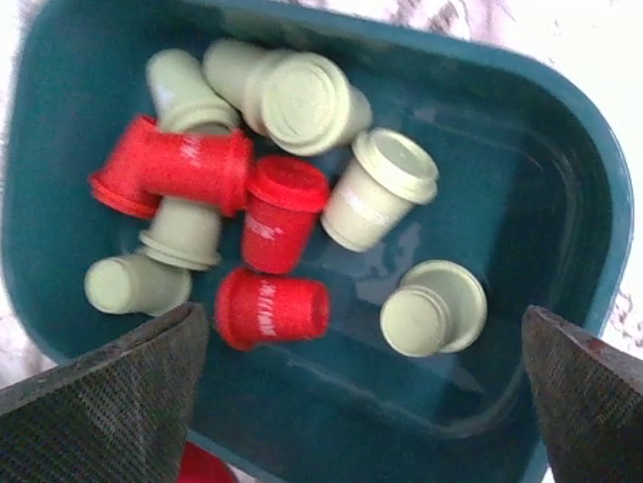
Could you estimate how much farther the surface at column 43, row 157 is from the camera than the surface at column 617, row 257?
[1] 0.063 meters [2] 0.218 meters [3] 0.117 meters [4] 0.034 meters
3
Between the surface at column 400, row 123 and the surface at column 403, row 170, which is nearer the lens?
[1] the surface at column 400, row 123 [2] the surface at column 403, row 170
2
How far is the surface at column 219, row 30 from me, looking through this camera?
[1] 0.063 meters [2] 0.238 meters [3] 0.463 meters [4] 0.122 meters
2
